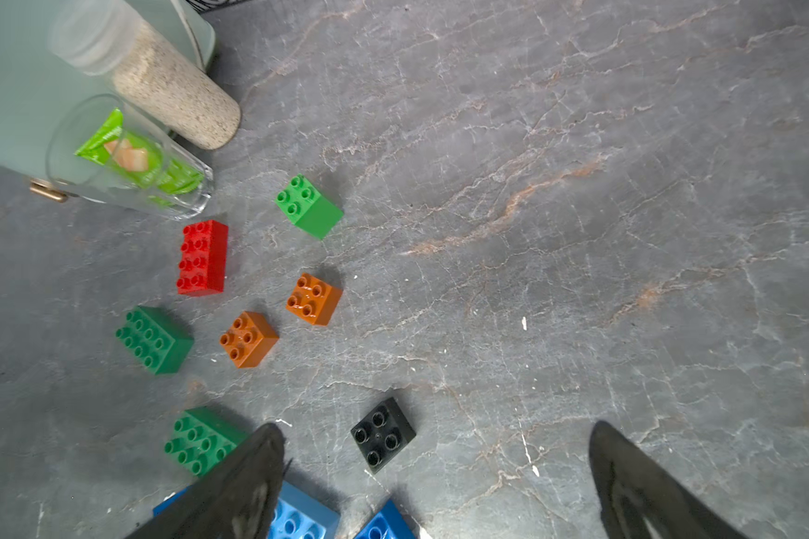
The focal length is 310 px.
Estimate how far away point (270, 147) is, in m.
0.330
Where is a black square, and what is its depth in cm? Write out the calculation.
Location: (382, 433)
Edge pixels: (365, 416), (397, 452)
Apparent size = √((397 − 365)² + (452 − 416)²) = 48 px
True size ≈ 3.2 cm
Distance = focal length × true size ÷ apparent size = 310 × 3.2 ÷ 48 = 20.7 cm
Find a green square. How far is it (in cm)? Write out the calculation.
Location: (153, 336)
Edge pixels: (126, 313), (181, 363)
Apparent size = √((181 − 126)² + (363 − 313)²) = 74 px
True size ≈ 7.1 cm
Distance = focal length × true size ÷ apparent size = 310 × 7.1 ÷ 74 = 29.7 cm
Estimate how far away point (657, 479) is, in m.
0.069
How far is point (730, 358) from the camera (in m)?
0.198
